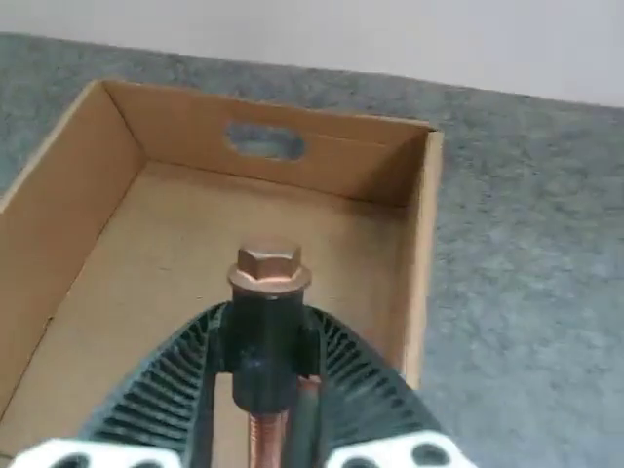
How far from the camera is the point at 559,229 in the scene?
0.261 m

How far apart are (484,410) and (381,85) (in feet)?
0.806

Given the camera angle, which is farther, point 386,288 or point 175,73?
point 175,73

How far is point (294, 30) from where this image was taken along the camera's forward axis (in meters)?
0.344

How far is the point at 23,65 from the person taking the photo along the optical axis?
39.0 cm

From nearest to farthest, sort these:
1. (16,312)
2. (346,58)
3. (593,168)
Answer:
(16,312) < (593,168) < (346,58)

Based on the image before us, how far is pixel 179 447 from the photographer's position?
0.078 metres

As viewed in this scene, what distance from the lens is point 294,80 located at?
1.169 ft

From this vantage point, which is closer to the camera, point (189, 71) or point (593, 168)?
point (593, 168)

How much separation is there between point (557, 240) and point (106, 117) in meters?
0.282

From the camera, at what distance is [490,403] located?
0.695 ft

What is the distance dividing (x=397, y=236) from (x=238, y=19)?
0.718 ft

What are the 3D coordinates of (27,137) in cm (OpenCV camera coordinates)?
(-22.4, -7.4, 33.7)

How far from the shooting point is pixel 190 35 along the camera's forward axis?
1.227ft

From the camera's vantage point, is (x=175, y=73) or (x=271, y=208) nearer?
(x=271, y=208)

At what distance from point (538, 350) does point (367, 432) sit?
6.97 inches

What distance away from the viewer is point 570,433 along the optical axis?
20.3 cm

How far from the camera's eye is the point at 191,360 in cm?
9.9

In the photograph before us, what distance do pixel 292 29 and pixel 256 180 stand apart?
13.1 centimetres

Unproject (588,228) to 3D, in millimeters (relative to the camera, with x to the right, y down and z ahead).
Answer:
(158, -3, 261)

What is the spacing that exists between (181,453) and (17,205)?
0.666 feet

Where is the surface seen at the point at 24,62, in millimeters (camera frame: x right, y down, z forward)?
(-264, -154, 393)

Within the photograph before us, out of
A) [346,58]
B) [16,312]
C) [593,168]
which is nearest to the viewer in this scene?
[16,312]
